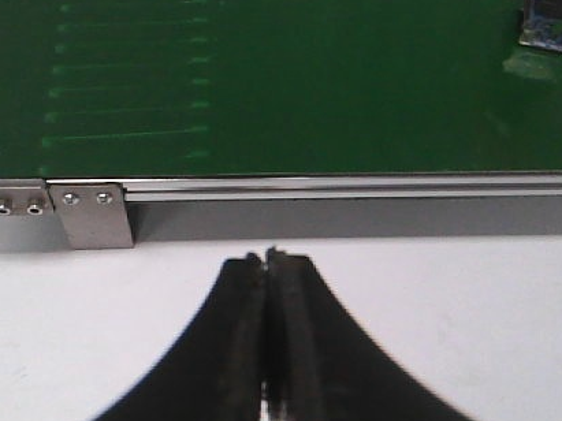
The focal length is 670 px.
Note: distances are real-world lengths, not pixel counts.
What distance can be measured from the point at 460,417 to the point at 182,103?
0.285 meters

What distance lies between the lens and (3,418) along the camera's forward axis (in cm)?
32.9

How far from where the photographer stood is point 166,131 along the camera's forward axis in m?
0.329

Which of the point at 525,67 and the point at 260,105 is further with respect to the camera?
the point at 525,67

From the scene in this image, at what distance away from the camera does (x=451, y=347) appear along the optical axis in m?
0.366

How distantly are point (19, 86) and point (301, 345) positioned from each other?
0.292m

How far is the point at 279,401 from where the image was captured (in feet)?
0.319

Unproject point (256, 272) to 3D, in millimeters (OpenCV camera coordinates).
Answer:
(-4, 10, 115)

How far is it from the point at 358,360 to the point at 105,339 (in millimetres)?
288

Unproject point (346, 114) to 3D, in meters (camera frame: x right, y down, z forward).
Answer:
(0.034, -0.050, 0.342)

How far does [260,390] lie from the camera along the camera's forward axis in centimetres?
9.5

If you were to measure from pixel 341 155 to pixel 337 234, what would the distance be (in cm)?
7.4

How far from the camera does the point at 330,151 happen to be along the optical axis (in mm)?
331

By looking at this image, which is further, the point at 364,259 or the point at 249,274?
the point at 364,259

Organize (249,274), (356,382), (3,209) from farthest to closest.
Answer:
(3,209) → (249,274) → (356,382)

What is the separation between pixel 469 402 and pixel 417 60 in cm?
17.9

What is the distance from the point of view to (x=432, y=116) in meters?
0.345

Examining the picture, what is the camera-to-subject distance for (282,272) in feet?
0.368

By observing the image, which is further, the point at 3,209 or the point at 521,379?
the point at 521,379

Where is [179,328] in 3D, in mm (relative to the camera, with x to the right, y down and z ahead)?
(-53, 62, 358)

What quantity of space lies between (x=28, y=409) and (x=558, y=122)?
301 mm

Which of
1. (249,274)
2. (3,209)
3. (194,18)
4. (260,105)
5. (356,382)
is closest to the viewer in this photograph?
(356,382)

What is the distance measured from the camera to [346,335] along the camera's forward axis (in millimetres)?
91
